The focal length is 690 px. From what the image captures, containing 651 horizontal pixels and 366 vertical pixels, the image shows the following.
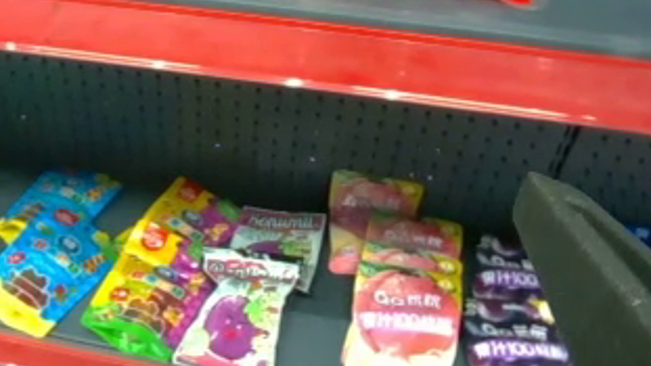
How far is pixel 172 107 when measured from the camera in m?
0.843

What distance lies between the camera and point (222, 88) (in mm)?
824

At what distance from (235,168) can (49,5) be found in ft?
1.555

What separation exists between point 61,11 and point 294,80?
6.18 inches

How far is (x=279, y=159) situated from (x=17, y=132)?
358mm

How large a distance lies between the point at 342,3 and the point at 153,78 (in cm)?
43.2

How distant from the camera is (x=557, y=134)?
0.823 m

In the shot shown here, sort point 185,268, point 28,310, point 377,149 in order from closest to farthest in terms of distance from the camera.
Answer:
point 28,310 → point 185,268 → point 377,149

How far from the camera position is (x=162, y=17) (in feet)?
1.404

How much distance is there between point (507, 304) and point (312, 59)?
471mm

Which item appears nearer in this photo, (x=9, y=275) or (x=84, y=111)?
(x=9, y=275)

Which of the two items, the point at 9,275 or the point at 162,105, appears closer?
the point at 9,275

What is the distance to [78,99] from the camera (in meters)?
0.846

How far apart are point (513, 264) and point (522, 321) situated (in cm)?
7.8

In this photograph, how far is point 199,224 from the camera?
831mm

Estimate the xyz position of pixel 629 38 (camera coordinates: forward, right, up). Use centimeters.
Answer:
(44.2, 17.3, 8.3)

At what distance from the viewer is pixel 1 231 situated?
2.532 feet

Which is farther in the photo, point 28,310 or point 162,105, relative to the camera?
point 162,105

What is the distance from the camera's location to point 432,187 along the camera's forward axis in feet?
2.896

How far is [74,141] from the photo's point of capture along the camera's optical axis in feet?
2.893

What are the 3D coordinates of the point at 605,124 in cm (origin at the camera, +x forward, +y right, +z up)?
(44.0, 16.1, 3.3)

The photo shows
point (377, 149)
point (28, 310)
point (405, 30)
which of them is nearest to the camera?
point (405, 30)

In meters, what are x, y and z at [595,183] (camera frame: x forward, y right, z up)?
(0.858, 0.305, -0.003)
